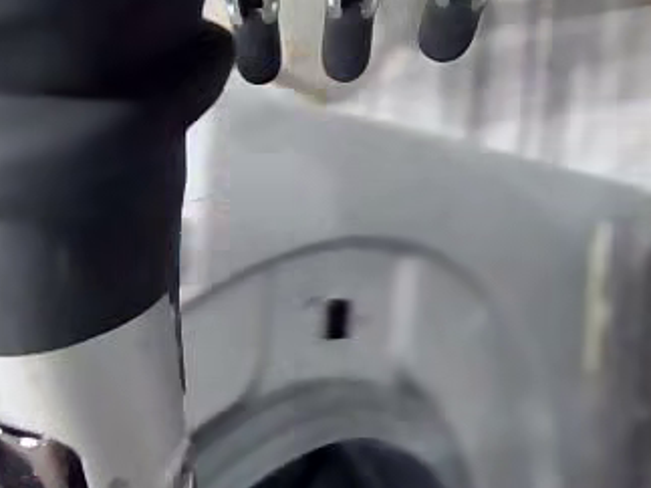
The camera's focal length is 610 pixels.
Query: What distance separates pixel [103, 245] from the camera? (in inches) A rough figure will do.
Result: 2 in
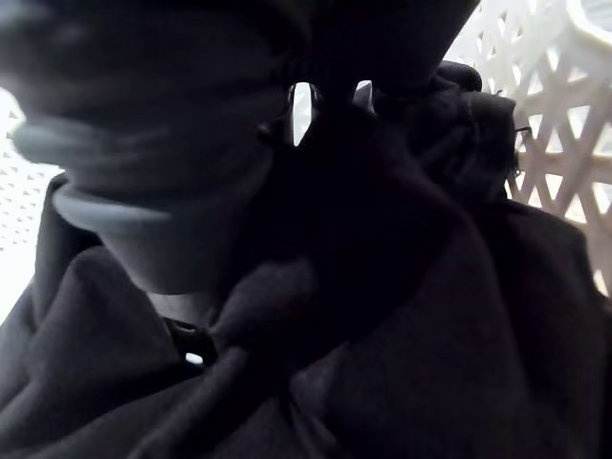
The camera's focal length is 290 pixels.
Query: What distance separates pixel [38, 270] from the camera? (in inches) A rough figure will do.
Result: 3 in
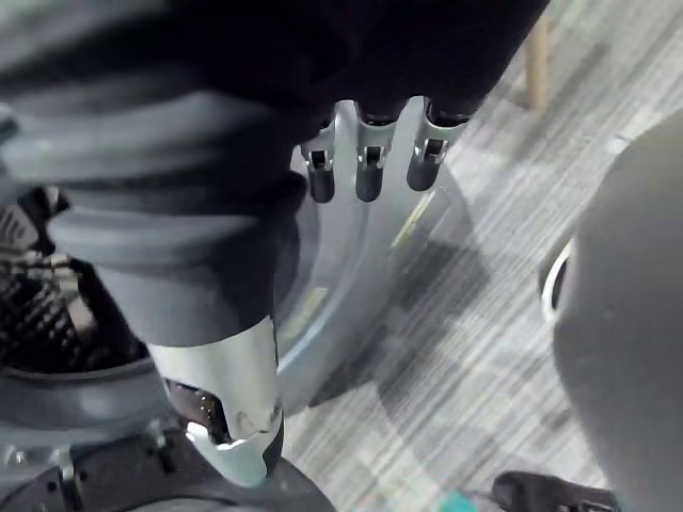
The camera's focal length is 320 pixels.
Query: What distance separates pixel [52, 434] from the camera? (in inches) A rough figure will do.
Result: 11 in
